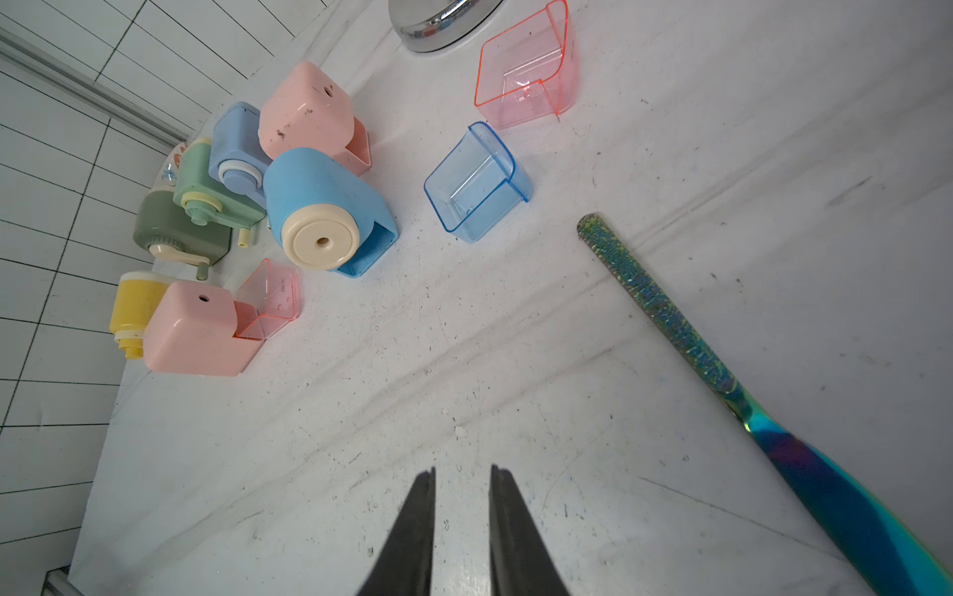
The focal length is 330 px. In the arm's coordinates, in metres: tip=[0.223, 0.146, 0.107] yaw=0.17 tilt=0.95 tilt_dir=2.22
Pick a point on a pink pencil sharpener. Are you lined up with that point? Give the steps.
Pink pencil sharpener: pixel (309, 112)
Where the gripper would land if it went straight down: (564, 462)
Offset right in the image: about -0.150 m
Offset up in the image: about 0.226 m
Image right, in the arm's axes = (cos(yaw), sin(yaw)) = (cos(0.17), sin(0.17)) = (0.986, 0.169)
Image up, in the arm's axes = (-sin(yaw), cos(yaw)) = (-0.169, 0.986)
Move = offset right * image right + offset up * image up = -0.150 * (0.986, 0.169) + 0.226 * (-0.169, 0.986) = (-0.186, 0.197) m
Target = tip + move = (0.223, 0.146) + (-0.186, 0.197) = (0.037, 0.343) m
Distance to move = sqrt((-0.186)^2 + 0.197^2) = 0.271 m
Lined up (within 0.02 m)? 0.271 >= 0.02, so no
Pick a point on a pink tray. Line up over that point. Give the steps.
Pink tray: pixel (544, 38)
Where the gripper would land if it went straight down: (564, 462)
Offset right in the image: about 0.013 m (as if seen from straight overhead; perspective puts the point's pixel left of the landing spot)
Offset up in the image: about 0.269 m
Image right, in the arm's axes = (cos(yaw), sin(yaw)) = (cos(0.17), sin(0.17)) = (0.986, 0.169)
Image up, in the arm's axes = (-sin(yaw), cos(yaw)) = (-0.169, 0.986)
Move = offset right * image right + offset up * image up = 0.013 * (0.986, 0.169) + 0.269 * (-0.169, 0.986) = (-0.033, 0.267) m
Target = tip + move = (0.223, 0.146) + (-0.033, 0.267) = (0.190, 0.413) m
Distance to move = sqrt((-0.033)^2 + 0.267^2) = 0.269 m
Lined up to begin with (within 0.02 m)? 0.269 >= 0.02, so no
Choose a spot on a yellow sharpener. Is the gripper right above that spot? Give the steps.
Yellow sharpener: pixel (144, 286)
Where the gripper would land if it went straight down: (564, 462)
Offset right in the image: about -0.407 m
Offset up in the image: about 0.143 m
Image right, in the arm's axes = (cos(yaw), sin(yaw)) = (cos(0.17), sin(0.17)) = (0.986, 0.169)
Image up, in the arm's axes = (-sin(yaw), cos(yaw)) = (-0.169, 0.986)
Move = offset right * image right + offset up * image up = -0.407 * (0.986, 0.169) + 0.143 * (-0.169, 0.986) = (-0.425, 0.072) m
Target = tip + move = (0.223, 0.146) + (-0.425, 0.072) = (-0.202, 0.218) m
Distance to move = sqrt((-0.425)^2 + 0.072^2) = 0.431 m
Lined up (within 0.02 m)? 0.431 >= 0.02, so no
